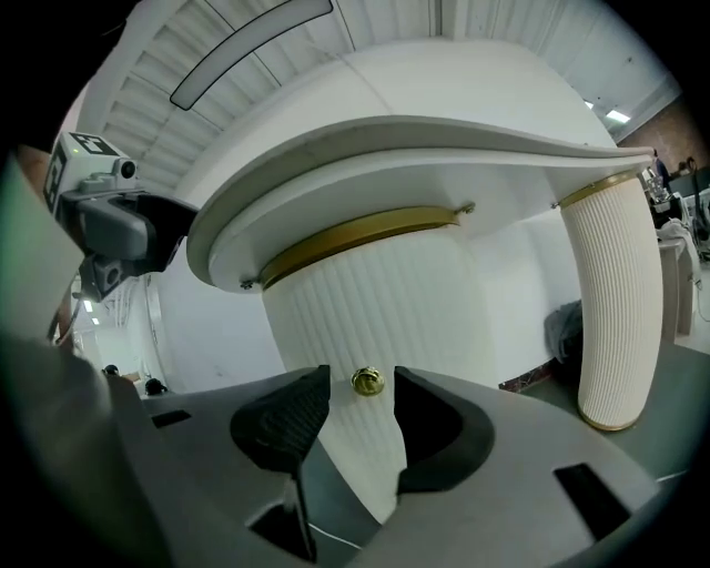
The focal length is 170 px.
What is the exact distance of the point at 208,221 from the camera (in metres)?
0.10

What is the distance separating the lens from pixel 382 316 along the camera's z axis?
144 mm

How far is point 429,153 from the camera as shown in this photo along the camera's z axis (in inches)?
3.77

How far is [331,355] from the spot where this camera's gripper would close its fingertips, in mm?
52

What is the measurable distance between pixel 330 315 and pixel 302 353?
0.192ft

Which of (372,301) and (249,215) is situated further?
(372,301)

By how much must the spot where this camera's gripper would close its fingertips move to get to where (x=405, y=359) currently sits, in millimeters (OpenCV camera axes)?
(50, 16, 34)

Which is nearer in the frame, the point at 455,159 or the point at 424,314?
the point at 455,159

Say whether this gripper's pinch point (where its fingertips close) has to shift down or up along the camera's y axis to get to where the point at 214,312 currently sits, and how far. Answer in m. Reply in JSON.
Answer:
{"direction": "down", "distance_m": 0.151}

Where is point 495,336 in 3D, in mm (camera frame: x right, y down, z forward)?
(571, 221, 562)

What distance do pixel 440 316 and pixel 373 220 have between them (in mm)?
110

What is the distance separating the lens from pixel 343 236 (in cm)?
14.8

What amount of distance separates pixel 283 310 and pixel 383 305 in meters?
0.11

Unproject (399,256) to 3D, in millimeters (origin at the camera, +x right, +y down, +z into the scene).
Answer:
(38, -24, 147)

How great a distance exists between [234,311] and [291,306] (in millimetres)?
1022

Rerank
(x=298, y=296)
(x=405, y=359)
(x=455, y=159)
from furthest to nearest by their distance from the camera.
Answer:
(x=298, y=296) → (x=405, y=359) → (x=455, y=159)

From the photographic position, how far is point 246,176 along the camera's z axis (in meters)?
0.08

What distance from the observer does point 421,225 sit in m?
0.15

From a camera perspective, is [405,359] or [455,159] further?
[405,359]

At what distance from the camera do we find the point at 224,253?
131mm

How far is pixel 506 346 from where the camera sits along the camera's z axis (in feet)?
1.80

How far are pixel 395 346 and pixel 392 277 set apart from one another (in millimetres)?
62

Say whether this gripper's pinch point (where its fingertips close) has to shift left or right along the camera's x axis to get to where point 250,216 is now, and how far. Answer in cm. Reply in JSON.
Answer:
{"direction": "left", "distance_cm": 7.2}

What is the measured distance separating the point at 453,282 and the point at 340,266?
0.373ft

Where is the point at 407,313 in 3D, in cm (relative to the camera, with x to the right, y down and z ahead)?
(4.4, 2.7, 14.4)

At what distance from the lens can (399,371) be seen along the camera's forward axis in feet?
0.32

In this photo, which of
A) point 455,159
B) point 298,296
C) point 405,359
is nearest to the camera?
point 455,159
